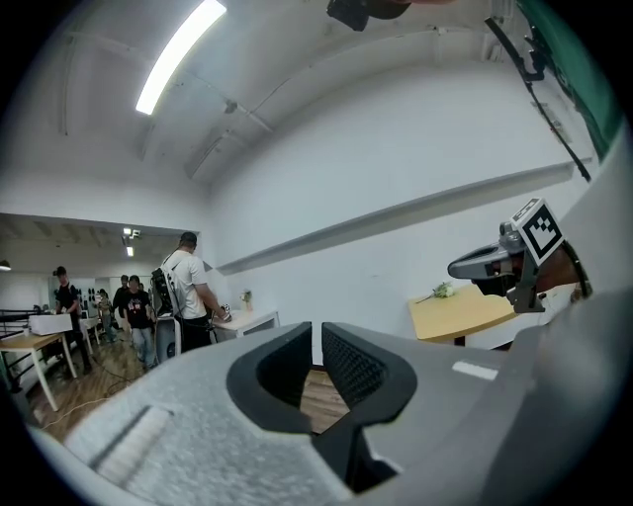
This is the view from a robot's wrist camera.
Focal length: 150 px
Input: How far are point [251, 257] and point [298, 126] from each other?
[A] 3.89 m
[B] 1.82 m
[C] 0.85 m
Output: B
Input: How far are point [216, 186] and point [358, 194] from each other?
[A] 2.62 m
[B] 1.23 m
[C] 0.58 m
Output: A
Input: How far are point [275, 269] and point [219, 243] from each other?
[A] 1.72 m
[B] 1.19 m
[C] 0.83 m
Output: B
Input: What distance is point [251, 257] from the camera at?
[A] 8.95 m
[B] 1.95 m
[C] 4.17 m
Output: B
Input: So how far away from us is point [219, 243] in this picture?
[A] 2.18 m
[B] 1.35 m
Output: A
